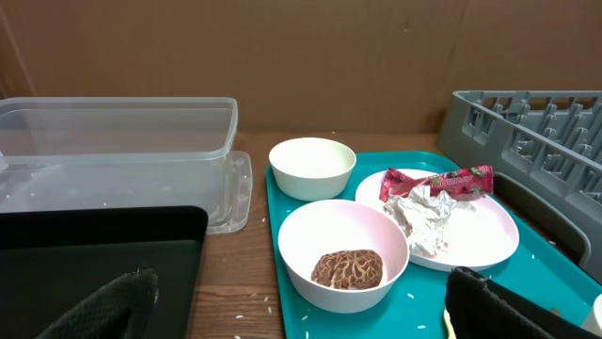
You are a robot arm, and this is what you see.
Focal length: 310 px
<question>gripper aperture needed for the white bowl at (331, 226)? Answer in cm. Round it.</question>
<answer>11 cm</answer>
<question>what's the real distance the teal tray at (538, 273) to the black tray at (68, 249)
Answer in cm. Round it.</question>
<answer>49 cm</answer>
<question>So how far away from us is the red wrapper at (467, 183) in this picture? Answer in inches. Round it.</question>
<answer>14 in</answer>
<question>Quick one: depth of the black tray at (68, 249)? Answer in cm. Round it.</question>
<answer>32 cm</answer>
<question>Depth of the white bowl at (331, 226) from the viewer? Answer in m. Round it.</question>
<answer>0.32 m</answer>
